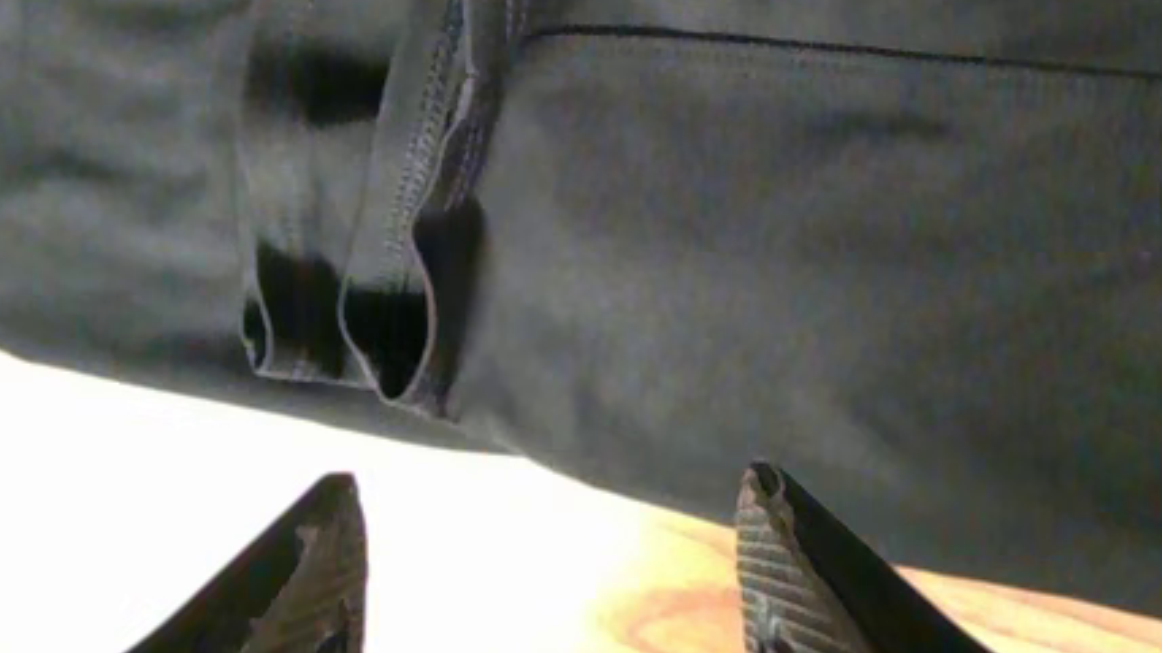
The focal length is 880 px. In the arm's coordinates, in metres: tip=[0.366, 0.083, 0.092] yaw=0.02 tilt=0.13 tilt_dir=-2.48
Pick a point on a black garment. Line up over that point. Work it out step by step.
Black garment: at (813, 93)
Going straight down, the gripper lands at: (601, 137)
Gap right in the image: about 0.041 m
Gap up in the image: about 0.012 m
Image right, in the arm's axes = (cos(yaw), sin(yaw)) = (cos(0.02), sin(0.02)) = (1.000, 0.020)
Image up, in the arm's axes = (-sin(yaw), cos(yaw)) = (-0.020, 1.000)
Move = gap right * image right + gap up * image up = 0.041 * (1.000, 0.020) + 0.012 * (-0.020, 1.000) = (0.041, 0.013) m
New position = tip + move = (0.366, 0.083) + (0.041, 0.013) = (0.407, 0.096) m
Length of the move = sqrt(0.041^2 + 0.013^2) = 0.043 m
Lined up before moving (within 0.02 m)? 0.043 >= 0.02, so no
